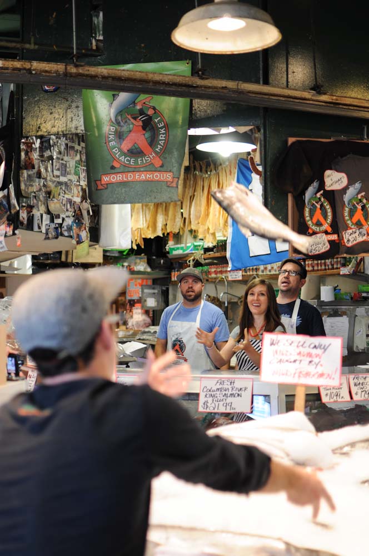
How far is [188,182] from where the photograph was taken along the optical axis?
6605mm

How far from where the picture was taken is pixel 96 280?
1387 millimetres

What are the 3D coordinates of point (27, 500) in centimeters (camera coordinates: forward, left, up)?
(123, 31, -44)

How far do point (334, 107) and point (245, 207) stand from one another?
2.43 meters

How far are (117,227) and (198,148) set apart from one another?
1101 mm

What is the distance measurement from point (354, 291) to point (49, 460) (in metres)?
7.16

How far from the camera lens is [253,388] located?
10.1 ft

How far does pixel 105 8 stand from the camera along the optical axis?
466 centimetres

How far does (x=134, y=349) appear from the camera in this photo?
568cm

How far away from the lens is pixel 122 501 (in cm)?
126

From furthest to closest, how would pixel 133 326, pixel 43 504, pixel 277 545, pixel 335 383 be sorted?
1. pixel 133 326
2. pixel 335 383
3. pixel 277 545
4. pixel 43 504

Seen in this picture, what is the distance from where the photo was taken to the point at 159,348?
5.40 m

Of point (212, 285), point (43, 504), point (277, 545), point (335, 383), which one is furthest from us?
point (212, 285)

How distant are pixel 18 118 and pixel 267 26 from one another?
232cm

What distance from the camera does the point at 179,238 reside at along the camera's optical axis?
10484 millimetres

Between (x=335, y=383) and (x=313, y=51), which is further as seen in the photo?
(x=313, y=51)

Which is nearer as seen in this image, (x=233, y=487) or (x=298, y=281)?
(x=233, y=487)

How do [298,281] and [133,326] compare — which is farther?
[133,326]

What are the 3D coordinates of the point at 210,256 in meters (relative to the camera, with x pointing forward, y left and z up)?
(10.02, -0.42, 0.34)

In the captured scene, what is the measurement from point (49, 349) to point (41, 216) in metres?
3.76

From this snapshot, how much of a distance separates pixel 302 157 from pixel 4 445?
388cm

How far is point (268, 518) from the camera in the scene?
6.15 ft

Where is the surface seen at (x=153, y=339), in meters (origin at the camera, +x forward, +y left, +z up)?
(8.26, 0.41, -0.81)
